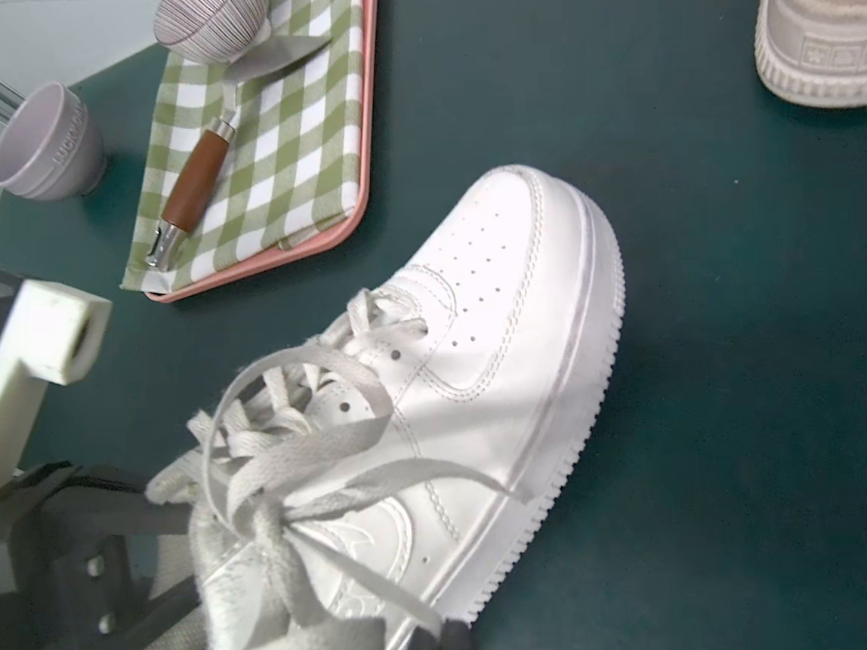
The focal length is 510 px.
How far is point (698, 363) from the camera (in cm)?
22.4
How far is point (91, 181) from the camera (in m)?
0.531
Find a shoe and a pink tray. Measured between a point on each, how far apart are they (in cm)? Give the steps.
Shoe: at (368, 484), depth ≈ 17.4 cm
Pink tray: at (273, 257), depth ≈ 35.2 cm
Difference in the image plane ≈ 13.8 cm
Depth difference = 35.2 - 17.4 = 17.8 cm
Distance = sqrt(difference in the image plane^2 + depth difference^2) = sqrt(13.8^2 + 17.8^2) = 22.5 cm
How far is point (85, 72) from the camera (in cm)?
63.8
